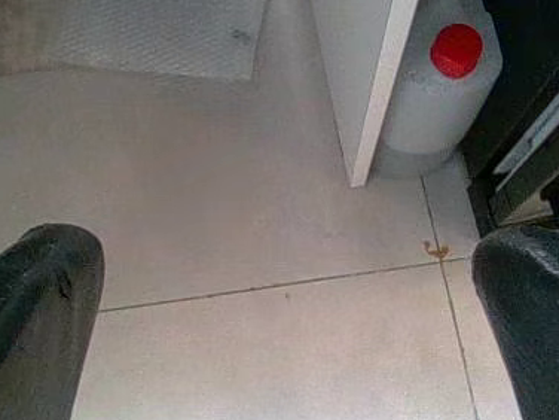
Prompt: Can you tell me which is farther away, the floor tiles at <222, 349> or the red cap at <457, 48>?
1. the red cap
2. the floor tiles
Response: 2

